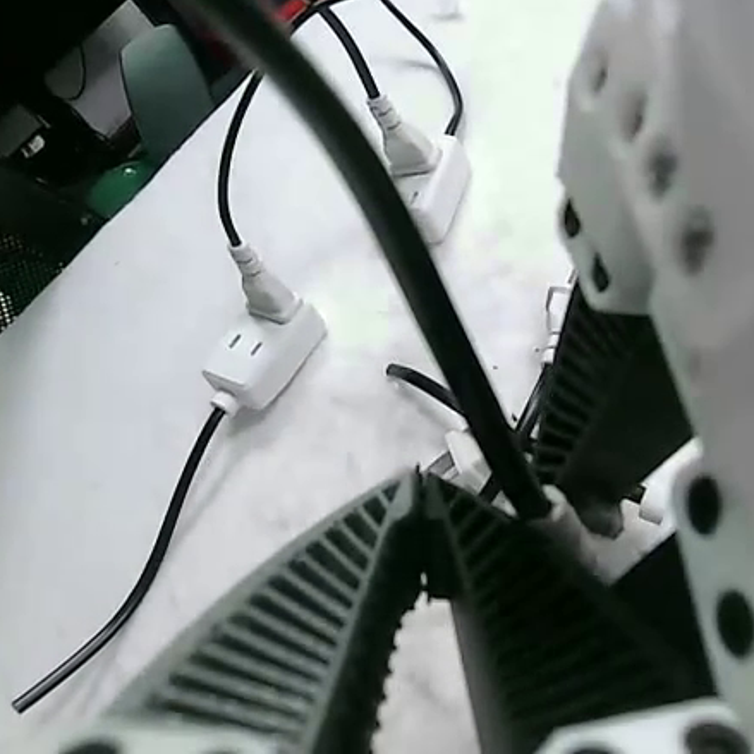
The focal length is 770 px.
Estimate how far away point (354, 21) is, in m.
0.460
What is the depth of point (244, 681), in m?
0.083
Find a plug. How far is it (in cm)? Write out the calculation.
Location: (258, 358)
Endpoints: (218, 405), (304, 303)
Apparent span = sqrt((304 - 218)^2 + (405 - 303)^2) = 133 px
Actual span ≈ 5.4 cm
Distance from the camera = focal length * actual span / apparent span = 770 * 5.4 / 133 = 31.3 cm
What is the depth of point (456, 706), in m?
0.227
